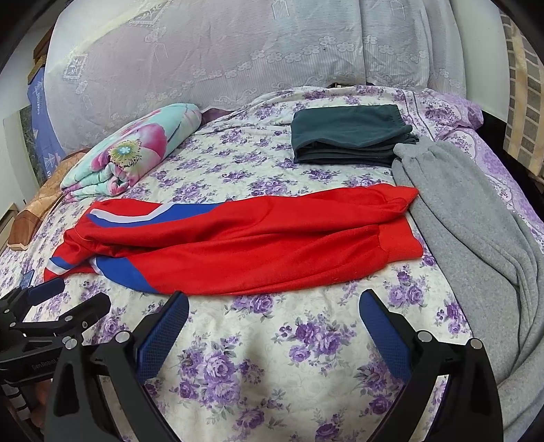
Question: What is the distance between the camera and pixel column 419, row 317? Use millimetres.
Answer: Approximately 153 mm.

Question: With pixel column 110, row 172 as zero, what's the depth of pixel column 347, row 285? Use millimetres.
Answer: Approximately -206 mm.

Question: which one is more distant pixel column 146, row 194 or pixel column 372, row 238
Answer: Pixel column 146, row 194.

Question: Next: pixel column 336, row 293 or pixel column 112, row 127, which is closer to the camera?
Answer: Pixel column 336, row 293.

